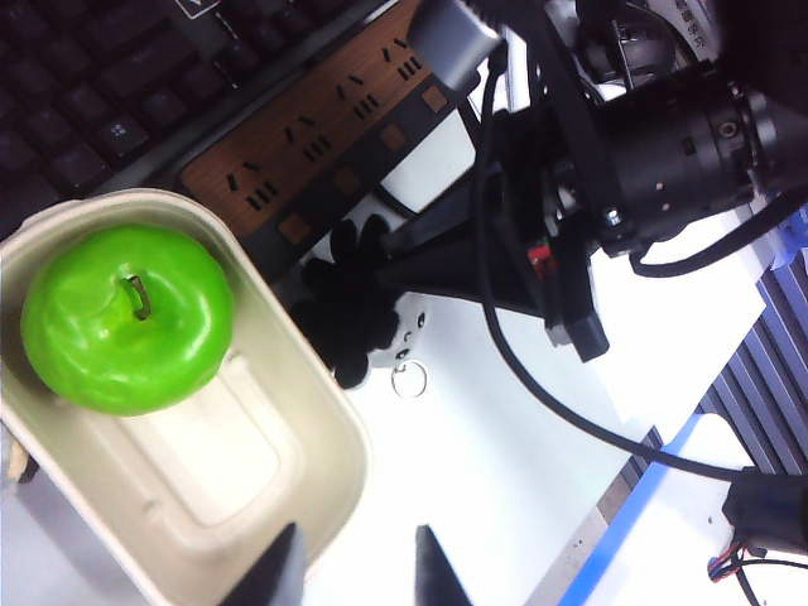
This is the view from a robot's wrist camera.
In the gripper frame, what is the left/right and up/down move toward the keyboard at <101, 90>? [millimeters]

Left 130 mm, up 39 mm

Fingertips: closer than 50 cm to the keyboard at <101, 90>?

Yes

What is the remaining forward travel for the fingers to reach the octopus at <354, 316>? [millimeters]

Approximately 190 mm

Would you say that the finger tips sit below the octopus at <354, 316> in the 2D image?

Yes

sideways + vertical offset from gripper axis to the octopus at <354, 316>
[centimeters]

Left 2.4 cm, down 6.9 cm

